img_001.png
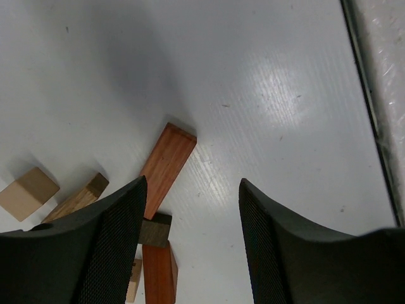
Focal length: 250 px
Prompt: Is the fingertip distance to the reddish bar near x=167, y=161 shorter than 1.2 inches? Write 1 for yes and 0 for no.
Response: 0

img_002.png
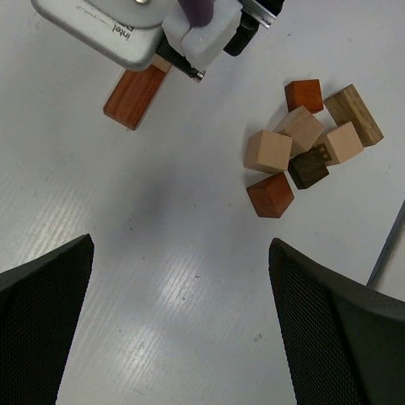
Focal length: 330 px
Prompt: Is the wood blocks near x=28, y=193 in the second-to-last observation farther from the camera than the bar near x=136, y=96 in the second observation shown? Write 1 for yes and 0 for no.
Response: 0

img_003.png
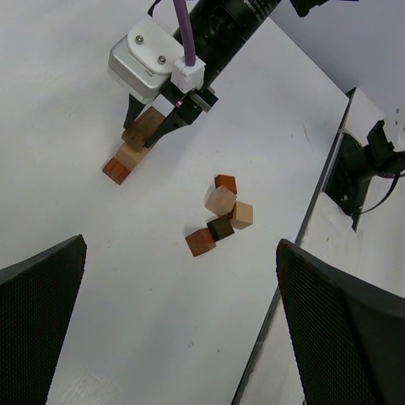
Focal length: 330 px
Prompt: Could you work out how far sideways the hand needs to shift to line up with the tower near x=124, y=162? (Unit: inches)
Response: 3.3 inches left

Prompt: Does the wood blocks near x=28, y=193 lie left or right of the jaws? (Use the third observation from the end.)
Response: Left

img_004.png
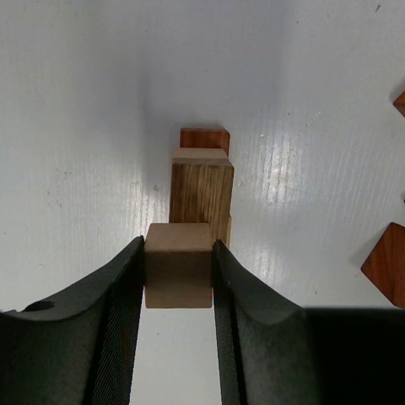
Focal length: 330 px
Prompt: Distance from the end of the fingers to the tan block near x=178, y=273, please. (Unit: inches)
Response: 0.6 inches

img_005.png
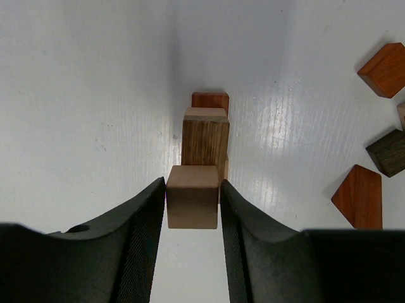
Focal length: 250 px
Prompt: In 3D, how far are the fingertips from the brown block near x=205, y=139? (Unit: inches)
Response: 1.2 inches

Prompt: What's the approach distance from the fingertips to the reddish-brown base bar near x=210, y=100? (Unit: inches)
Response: 2.9 inches

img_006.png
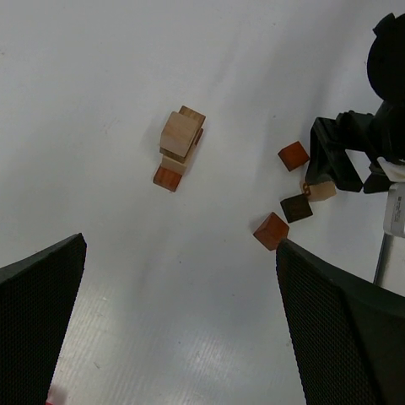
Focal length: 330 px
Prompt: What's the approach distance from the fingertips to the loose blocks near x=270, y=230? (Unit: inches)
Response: 5.6 inches

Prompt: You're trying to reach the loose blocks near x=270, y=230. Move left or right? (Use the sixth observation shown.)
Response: Right

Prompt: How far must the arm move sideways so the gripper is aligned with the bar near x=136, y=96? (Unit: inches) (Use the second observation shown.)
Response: 1.7 inches left

